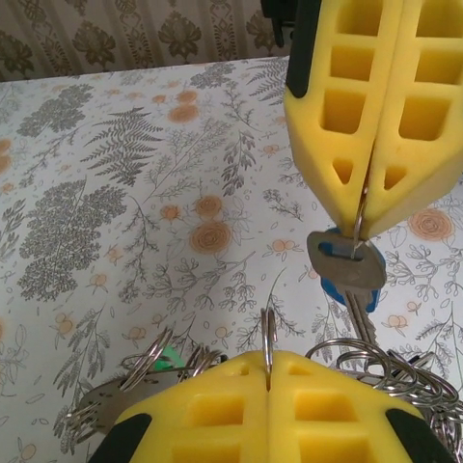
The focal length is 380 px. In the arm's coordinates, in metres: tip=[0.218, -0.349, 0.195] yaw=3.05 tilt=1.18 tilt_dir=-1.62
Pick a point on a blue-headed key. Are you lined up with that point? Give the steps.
Blue-headed key: at (346, 262)
Spot straight below the gripper: below the image
Error right in the image ≈ 0.023 m
Error up in the image ≈ 0.027 m
Image right, in the arm's axes = (cos(yaw), sin(yaw)) = (cos(3.05), sin(3.05)) = (-0.996, 0.091)
Image up, in the arm's axes = (-sin(yaw), cos(yaw)) = (-0.091, -0.996)
Move = error right * image right + error up * image up = 0.023 * (-0.996, 0.091) + 0.027 * (-0.091, -0.996) = (-0.025, -0.025) m
Target = tip + move = (0.218, -0.349) + (-0.025, -0.025) = (0.193, -0.374) m
Length of the move = sqrt((-0.025)^2 + (-0.025)^2) = 0.035 m
Lined up (within 0.02 m)? 0.035 >= 0.02, so no
